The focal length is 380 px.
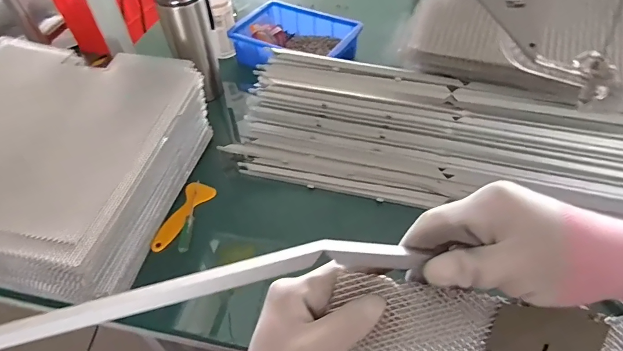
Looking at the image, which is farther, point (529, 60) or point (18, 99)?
point (18, 99)

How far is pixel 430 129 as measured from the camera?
0.62 m

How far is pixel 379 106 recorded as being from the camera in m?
0.64

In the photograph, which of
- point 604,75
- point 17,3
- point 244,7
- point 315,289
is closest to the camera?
point 315,289

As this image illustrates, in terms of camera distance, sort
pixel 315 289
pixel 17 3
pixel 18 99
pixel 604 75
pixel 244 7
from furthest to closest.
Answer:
pixel 17 3, pixel 244 7, pixel 18 99, pixel 604 75, pixel 315 289

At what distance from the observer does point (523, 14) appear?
0.30 meters

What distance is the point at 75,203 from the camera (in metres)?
0.58

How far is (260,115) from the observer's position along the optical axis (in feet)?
2.20

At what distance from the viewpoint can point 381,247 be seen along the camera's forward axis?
0.842 feet

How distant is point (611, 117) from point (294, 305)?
0.60 m

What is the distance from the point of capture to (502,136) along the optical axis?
23.55 inches

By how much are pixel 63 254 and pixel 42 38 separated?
7.029 ft

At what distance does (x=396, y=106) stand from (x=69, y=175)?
1.717 ft

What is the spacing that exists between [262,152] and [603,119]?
0.53m

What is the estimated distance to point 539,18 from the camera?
0.958 feet

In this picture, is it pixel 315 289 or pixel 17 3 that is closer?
pixel 315 289

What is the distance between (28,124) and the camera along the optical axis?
0.56m

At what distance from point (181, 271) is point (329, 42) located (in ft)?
1.84

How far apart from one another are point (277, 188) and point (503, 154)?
0.36m

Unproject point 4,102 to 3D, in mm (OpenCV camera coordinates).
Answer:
(-436, -103, 546)

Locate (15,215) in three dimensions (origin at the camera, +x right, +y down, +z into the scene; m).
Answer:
(-0.394, 0.054, 0.513)

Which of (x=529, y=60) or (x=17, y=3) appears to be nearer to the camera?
(x=529, y=60)

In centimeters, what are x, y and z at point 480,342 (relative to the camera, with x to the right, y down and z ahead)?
(12.4, 12.2, 28.2)
